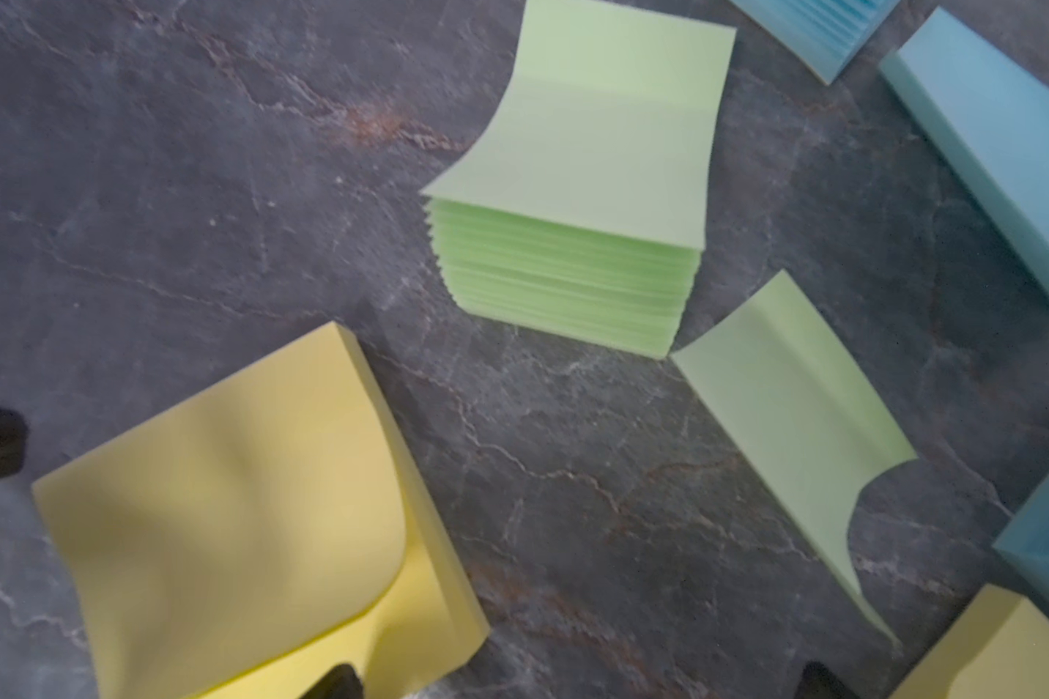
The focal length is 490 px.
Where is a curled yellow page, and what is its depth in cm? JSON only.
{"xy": [225, 524], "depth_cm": 11.5}
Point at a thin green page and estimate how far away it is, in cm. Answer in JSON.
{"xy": [772, 371], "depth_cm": 12.2}
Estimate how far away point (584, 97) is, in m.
0.117
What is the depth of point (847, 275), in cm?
12.5
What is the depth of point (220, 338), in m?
0.125
